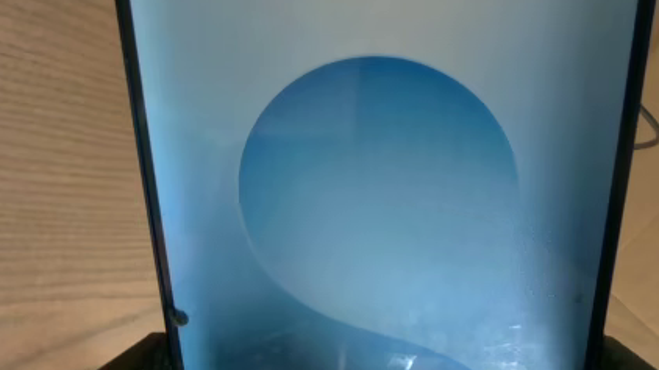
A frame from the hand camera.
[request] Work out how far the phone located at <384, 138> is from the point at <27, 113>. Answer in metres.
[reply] 0.149 m
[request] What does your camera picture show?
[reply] It shows a close view of a screen with a blue curved design, with a brown wood-grain surface beside it.
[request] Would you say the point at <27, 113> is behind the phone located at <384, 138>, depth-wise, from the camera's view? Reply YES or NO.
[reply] YES
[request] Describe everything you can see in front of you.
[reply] A black-edged screen fills most of the view, showing a pale blue background with a darker blue rounded, curving shape. A brown wood-grain surface is visible to the left, and a tan surface with a thin dark cable is on the right. Dark parts show at the bottom corners, and there are some reflections low on the screen.
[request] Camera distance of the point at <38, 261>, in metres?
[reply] 0.230 m
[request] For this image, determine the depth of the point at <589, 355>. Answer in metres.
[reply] 0.081 m
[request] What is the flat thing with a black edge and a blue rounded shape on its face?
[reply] A phone or tablet screen.
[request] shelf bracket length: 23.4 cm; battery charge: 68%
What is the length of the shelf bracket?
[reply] The shelf bracket is 23.4 cm long.
